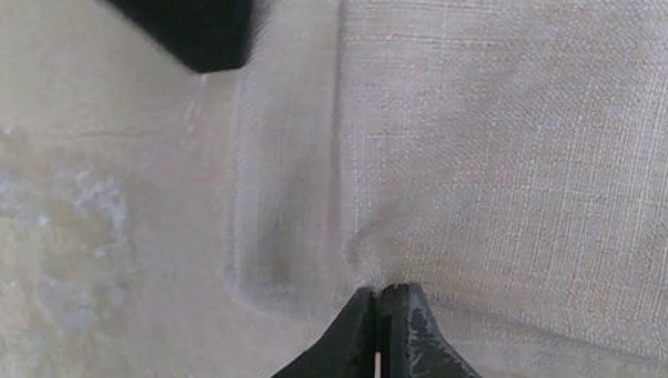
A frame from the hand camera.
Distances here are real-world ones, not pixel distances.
Can you estimate how far the spot at (525, 179) is from the spot at (34, 129)? Round it. Reply in plain English. The spot at (525, 179) lies at a distance from the spot at (34, 129) of about 13 centimeters.
Can you estimate how far the spot at (251, 268) is from the spot at (595, 128)? Round it. Reply in plain English. The spot at (251, 268) lies at a distance from the spot at (595, 128) of about 9 centimeters.
Can you estimate how far the spot at (240, 369) is from the spot at (510, 349)? Round it. Reply in plain English. The spot at (240, 369) lies at a distance from the spot at (510, 349) of about 7 centimeters.
hey which is further back, the spot at (525, 179) or the spot at (251, 268)
Reply in plain English. Of the spot at (525, 179) and the spot at (251, 268), the camera is farther from the spot at (251, 268).
Checking: how far is the spot at (510, 349) from my camera right now? Round it. Reply in plain English. The distance between the camera and the spot at (510, 349) comes out to 16 centimeters.
Less than 30 centimeters between the lens and the spot at (595, 128)? True or false? True
Give the depth of the spot at (240, 369) relative to the camera. Round it. Reply in plain English. Relative to the camera, the spot at (240, 369) sits at a depth of 18 centimeters.
hey which is further back, the spot at (459, 126) or the spot at (34, 129)
Reply in plain English. Seen from the camera, of the spot at (459, 126) and the spot at (34, 129) the further one is the spot at (34, 129).
